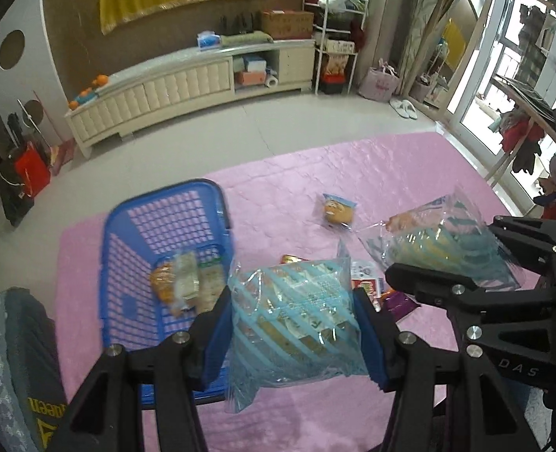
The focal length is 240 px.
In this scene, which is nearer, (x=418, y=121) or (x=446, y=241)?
(x=446, y=241)

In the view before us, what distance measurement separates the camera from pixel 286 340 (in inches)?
3.58

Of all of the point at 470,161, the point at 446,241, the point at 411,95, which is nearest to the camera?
the point at 446,241

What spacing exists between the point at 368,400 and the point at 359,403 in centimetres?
1.3

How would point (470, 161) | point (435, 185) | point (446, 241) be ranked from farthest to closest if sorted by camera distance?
point (470, 161), point (435, 185), point (446, 241)

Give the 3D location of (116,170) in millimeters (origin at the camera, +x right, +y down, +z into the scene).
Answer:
(-943, -321, 1140)

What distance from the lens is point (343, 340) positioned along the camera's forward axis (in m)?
0.09

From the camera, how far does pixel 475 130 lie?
1338 millimetres

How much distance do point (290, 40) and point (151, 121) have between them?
1.05 m

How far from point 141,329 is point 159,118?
1458mm

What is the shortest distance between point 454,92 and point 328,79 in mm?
1023

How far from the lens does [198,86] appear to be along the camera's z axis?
1260mm

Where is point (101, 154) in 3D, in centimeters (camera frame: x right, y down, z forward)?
(-118.7, -47.4, 123.0)

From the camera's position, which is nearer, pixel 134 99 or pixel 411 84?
pixel 134 99

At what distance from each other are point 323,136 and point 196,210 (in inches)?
44.72

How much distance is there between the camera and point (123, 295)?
26.1 cm

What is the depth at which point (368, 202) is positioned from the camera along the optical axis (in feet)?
1.47

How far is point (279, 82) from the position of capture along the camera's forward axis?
145.8 centimetres

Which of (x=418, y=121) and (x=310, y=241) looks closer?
(x=310, y=241)

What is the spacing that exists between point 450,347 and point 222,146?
1269mm

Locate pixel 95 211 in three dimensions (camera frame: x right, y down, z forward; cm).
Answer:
(-95.5, -7.8, 98.8)

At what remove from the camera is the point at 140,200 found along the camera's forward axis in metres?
0.29

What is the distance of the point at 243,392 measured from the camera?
90 millimetres
